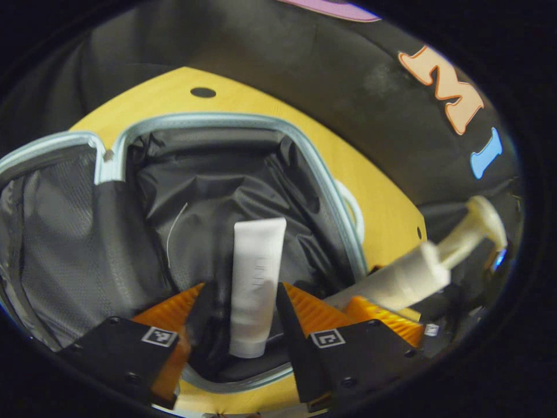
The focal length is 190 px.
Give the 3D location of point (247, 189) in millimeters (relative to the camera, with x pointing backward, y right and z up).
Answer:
(-219, -37, 27)

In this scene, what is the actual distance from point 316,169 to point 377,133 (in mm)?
354

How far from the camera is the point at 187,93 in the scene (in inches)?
11.08

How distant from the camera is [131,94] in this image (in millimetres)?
212

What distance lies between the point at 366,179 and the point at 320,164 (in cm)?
28.7

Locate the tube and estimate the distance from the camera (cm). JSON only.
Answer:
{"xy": [254, 284], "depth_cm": 13.0}

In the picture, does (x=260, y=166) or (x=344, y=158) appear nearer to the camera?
(x=260, y=166)

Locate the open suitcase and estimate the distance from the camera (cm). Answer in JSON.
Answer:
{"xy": [227, 121], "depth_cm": 19.3}

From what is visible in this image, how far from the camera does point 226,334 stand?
13.6cm

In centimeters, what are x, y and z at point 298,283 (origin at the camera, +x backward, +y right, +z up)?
(-19.5, 2.6, -9.4)

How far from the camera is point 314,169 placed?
0.732ft

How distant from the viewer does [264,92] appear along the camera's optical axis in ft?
1.28

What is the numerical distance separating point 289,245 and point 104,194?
0.636ft

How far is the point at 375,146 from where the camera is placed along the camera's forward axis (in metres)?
0.46

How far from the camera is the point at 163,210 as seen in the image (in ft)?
0.51

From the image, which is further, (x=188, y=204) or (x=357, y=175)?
(x=357, y=175)

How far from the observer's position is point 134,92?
0.716ft

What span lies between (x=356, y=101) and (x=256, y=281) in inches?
18.59

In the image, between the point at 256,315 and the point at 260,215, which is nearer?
the point at 256,315
